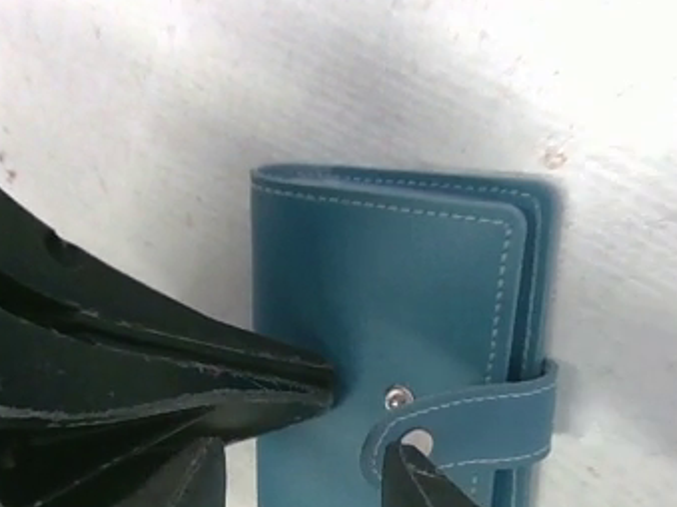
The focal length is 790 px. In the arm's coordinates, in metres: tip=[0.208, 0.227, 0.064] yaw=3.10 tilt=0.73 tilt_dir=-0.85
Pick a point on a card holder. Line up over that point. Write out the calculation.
Card holder: pixel (408, 276)
Spot straight below the gripper: (417, 371)
Error right in the image ≈ -0.004 m
Error up in the image ≈ 0.024 m
Image right, in the arm's axes = (cos(yaw), sin(yaw)) = (cos(3.10), sin(3.10)) = (-0.999, 0.042)
Image up, in the arm's axes = (-sin(yaw), cos(yaw)) = (-0.042, -0.999)
Move = error right × image right + error up × image up = -0.004 × (-0.999, 0.042) + 0.024 × (-0.042, -0.999) = (0.003, -0.024) m
Target = tip + move = (0.208, 0.227) + (0.003, -0.024) = (0.211, 0.203) m
Distance to move = √(0.003² + (-0.024)²) = 0.024 m
Lined up to begin with (within 0.02 m)? 0.024 ≥ 0.02, so no
